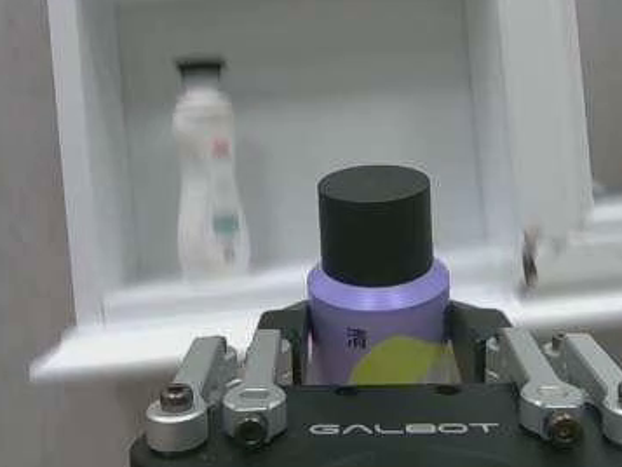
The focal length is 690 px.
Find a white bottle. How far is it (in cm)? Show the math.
Location: (213, 244)
Edges: (205, 57), (214, 275)
Size in the image = √((214 − 205)² + (275 − 57)²) = 218 px
True size ≈ 14.1 cm
Distance = focal length × true size ÷ size in the image = 690 × 14.1 ÷ 218 = 44.6 cm
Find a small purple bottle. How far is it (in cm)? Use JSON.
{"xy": [375, 284], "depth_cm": 19.7}
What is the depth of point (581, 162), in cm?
42.0
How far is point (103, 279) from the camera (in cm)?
42.2
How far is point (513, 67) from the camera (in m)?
0.417
